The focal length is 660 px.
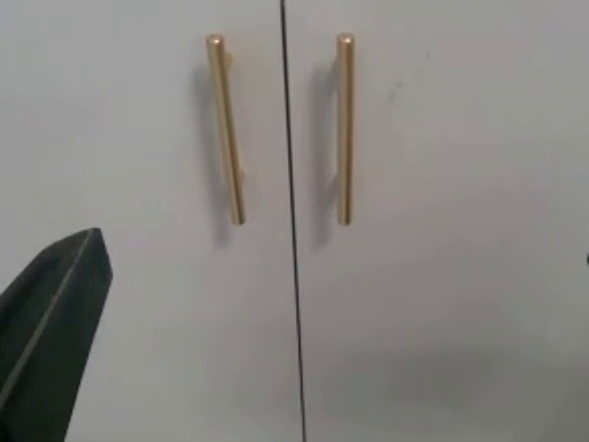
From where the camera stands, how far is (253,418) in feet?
2.30

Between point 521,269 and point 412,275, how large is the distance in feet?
0.28

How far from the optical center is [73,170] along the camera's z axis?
0.49 m

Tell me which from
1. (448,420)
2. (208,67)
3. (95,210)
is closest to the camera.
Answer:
(208,67)

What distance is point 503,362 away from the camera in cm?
60.1

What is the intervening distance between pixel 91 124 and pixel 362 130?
18.6 centimetres

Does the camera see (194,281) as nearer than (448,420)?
Yes

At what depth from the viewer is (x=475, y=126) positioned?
43.3 centimetres

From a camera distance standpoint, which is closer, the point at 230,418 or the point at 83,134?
the point at 83,134

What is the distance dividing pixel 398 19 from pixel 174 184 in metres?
0.20

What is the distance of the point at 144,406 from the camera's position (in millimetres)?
691

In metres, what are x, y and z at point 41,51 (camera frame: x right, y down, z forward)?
(-0.161, -0.107, 0.432)

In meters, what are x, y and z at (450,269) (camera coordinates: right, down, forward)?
(0.125, 0.039, 0.527)

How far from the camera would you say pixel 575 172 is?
1.475ft

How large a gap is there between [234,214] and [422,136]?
0.15m

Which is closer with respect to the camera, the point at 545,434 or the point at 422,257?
the point at 422,257

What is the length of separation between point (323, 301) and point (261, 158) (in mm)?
155

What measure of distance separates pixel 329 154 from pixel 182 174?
110 mm

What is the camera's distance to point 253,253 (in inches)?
21.07

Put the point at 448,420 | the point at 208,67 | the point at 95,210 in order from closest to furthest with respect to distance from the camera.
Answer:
the point at 208,67 → the point at 95,210 → the point at 448,420

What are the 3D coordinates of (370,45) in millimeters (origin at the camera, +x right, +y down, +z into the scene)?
(45, -103, 400)

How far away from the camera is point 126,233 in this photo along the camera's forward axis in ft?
1.74

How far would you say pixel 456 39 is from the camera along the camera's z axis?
0.39 metres
